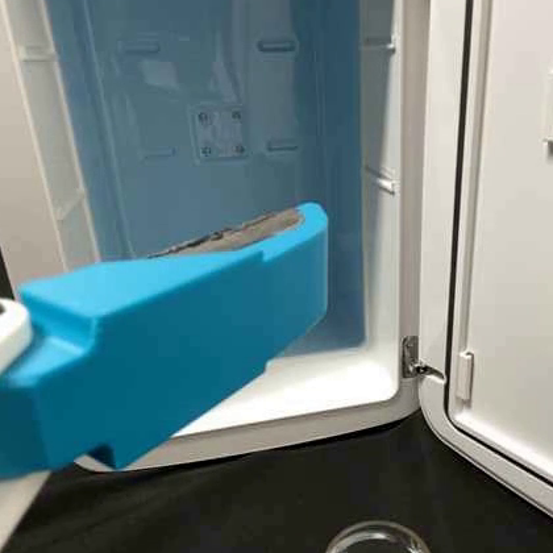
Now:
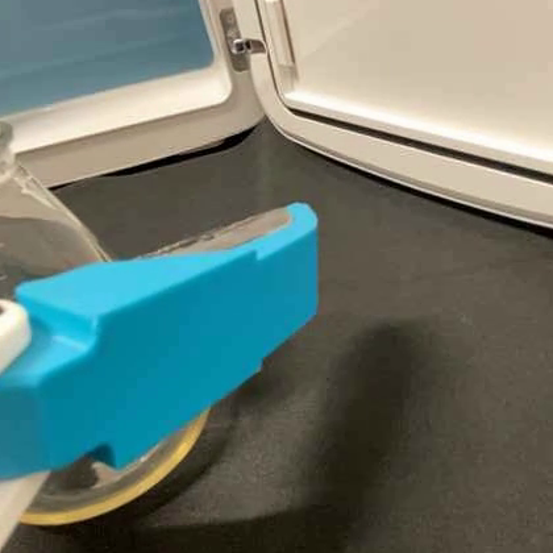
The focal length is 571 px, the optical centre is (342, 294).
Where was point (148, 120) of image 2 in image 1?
[324, 406]
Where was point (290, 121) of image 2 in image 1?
[451, 433]
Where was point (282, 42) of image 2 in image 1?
[464, 384]
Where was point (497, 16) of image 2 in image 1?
out of view
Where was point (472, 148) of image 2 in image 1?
out of view
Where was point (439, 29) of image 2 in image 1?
out of view
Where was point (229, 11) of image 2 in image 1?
[414, 338]
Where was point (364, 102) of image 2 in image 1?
[539, 454]
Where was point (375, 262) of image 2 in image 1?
out of view
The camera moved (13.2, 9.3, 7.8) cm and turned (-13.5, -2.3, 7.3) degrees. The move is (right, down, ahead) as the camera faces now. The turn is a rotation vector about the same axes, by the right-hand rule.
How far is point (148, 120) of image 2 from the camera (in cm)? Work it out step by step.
Match in image 1: (324, 406)
Lens distortion: small
With the camera's turn undone = (324, 406) rotated by (13.5, 2.3, -7.3) degrees = (353, 270)
Shift in x = 353 - 148 = 205 px
Pixels from centre = 353 - 342 = 11 px
Depth = (focal length · move right - pixels from centre · move ahead) / shift = (571 · 13.2 - 11 · 7.8) / 205 = (7537.2 - 85.8) / 205 = 7451.4 / 205 = 36.3 cm
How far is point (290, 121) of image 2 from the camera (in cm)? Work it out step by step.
Match in image 1: (451, 433)
Lens distortion: small
With the camera's turn undone = (451, 433) rotated by (13.5, 2.3, -7.3) degrees = (480, 281)
Shift in x = 480 - 290 = 190 px
Pixels from centre = 480 - 342 = 138 px
Depth = (focal length · move right - pixels from centre · move ahead) / shift = (571 · 13.2 - 138 · 7.8) / 190 = (7537.2 - 1076.4) / 190 = 6460.8 / 190 = 34.0 cm
